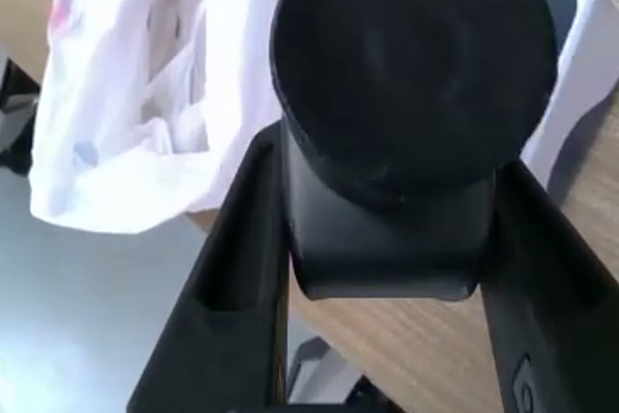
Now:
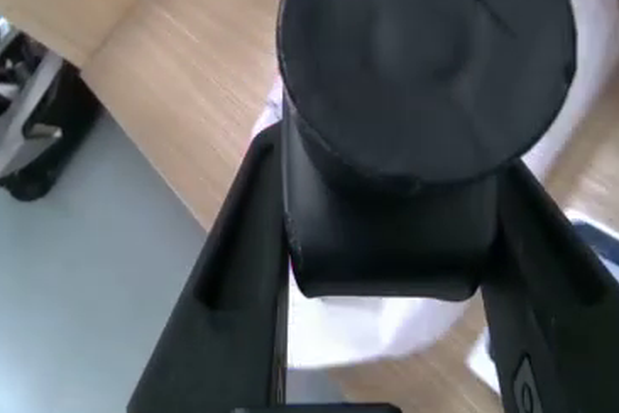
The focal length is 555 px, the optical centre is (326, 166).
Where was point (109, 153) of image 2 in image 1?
hidden
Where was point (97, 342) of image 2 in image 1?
[129, 288]
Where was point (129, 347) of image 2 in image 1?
[158, 285]
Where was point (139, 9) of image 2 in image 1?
out of view
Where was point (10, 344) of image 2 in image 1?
[56, 309]
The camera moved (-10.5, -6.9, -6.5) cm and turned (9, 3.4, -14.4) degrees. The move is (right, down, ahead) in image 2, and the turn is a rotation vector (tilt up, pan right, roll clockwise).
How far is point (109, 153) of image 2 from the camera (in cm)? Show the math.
Same point in image 1: hidden, so can't triangulate
Depth by eye: about 182.6 cm
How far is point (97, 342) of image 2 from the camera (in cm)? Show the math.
Same point in image 1: (129, 288)
Lens distortion: small
Without the rotation = (129, 288) rotated by (-9, -3.4, 14.4) degrees = (45, 325)
Shift in x = 45 - 97 = -52 px
Pixels from centre = 45 - 326 = -281 px
Depth = (focal length * move right - pixels from centre * move ahead) / shift = (555 * (-10.5) - (-281) * (-6.5)) / (-52) = (-5827.5 - 1826.5) / (-52) = -7654 / (-52) = 147.2 cm
